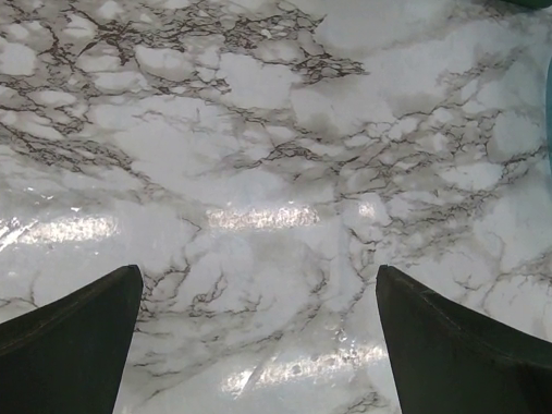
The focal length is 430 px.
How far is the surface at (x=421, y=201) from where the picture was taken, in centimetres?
36.4 cm
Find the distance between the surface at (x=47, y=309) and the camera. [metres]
0.103 m
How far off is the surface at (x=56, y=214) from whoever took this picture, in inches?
10.3 in
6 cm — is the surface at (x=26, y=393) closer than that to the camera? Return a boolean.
false
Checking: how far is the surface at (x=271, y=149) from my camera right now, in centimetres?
32.0 cm
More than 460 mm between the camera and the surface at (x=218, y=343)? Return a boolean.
false
